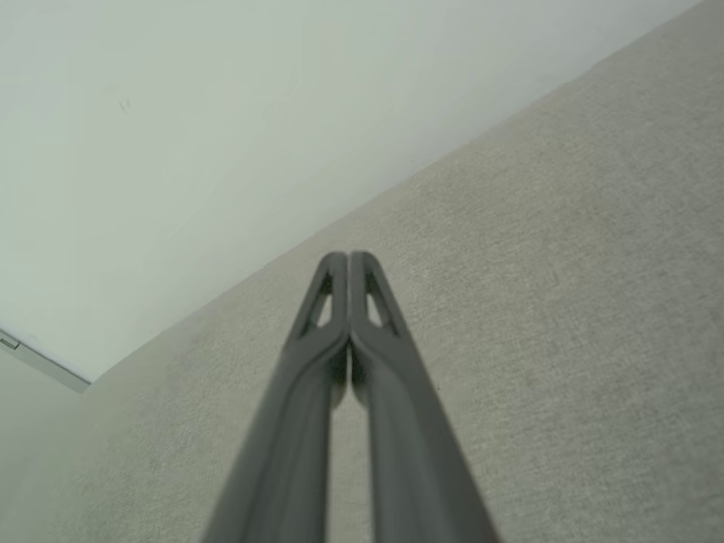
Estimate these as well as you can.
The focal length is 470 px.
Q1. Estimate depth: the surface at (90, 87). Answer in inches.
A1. 24.8 inches

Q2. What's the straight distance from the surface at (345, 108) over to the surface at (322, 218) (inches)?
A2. 7.3 inches

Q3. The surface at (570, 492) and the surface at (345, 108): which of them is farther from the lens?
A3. the surface at (345, 108)

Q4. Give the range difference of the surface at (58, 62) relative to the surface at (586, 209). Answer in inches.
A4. 12.7 inches

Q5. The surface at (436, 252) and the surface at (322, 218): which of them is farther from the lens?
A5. the surface at (322, 218)

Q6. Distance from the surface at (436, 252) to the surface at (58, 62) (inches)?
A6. 24.0 inches

